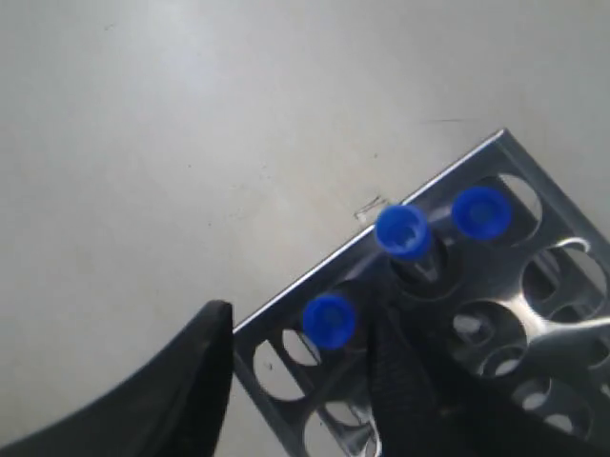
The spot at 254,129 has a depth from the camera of 24.0 cm.
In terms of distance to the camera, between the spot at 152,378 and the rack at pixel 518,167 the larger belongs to the rack at pixel 518,167.
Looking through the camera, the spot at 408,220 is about 10.3 cm away.
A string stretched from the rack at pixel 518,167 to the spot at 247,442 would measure 17.9 cm.
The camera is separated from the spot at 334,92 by 23.3 cm.
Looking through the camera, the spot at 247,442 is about 22.7 cm away.
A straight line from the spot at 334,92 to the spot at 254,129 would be 4.4 cm long.
